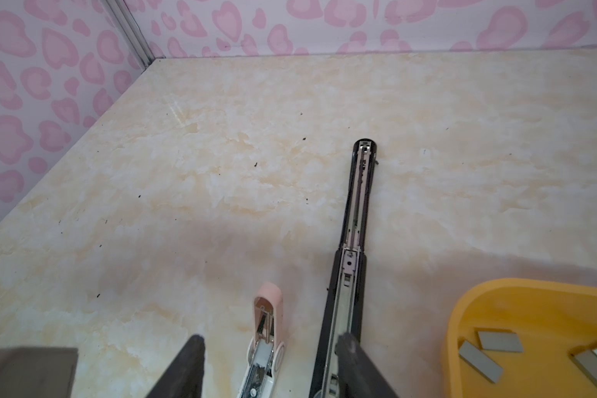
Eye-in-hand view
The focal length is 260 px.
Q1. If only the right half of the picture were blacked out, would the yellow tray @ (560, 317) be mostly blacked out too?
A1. Yes

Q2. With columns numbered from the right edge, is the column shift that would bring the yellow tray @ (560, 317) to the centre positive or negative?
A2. Positive

